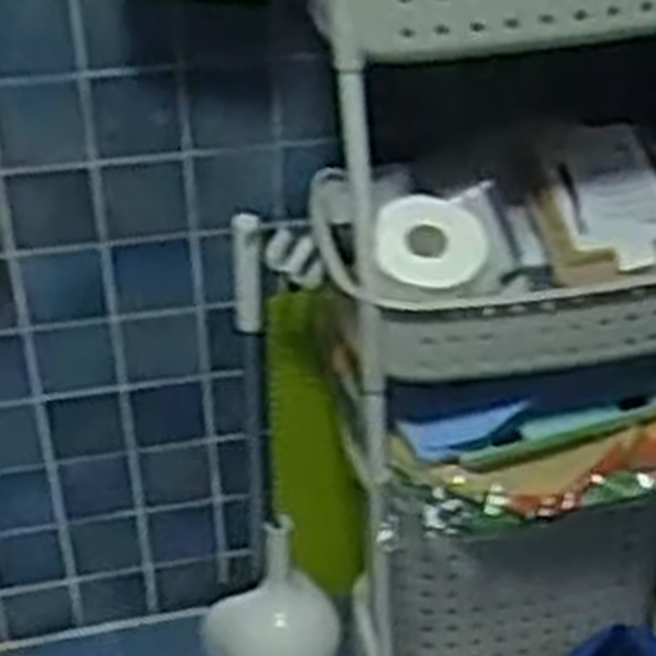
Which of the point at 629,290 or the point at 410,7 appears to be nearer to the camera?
the point at 410,7

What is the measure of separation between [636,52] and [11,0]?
60.4cm

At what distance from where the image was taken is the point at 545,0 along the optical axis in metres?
1.183

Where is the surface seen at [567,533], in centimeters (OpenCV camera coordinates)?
(27.7, 23.7, 153.8)

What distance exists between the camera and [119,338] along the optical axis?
5.332ft

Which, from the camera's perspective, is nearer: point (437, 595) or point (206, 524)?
point (437, 595)

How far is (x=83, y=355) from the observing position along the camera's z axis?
163.2 centimetres

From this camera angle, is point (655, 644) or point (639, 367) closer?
point (639, 367)

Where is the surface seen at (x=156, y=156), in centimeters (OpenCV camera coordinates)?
(-18.3, -18.3, 150.5)

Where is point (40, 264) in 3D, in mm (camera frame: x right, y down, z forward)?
(-319, -69, 1553)

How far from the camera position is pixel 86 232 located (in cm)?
155.1

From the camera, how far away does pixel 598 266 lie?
1.337m

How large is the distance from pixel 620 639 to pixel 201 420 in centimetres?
58.9

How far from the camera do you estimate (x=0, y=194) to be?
1514 mm

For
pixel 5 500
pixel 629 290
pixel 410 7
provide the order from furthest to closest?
pixel 5 500 > pixel 629 290 > pixel 410 7

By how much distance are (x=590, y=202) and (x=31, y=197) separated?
1.981 feet

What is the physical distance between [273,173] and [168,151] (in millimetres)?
115

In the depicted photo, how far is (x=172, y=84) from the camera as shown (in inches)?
56.49

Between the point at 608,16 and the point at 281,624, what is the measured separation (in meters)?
0.915

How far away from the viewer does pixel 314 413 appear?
1658 mm

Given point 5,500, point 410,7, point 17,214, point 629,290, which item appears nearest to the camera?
point 410,7

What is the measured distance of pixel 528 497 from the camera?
1406 millimetres

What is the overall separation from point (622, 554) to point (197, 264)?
604 mm
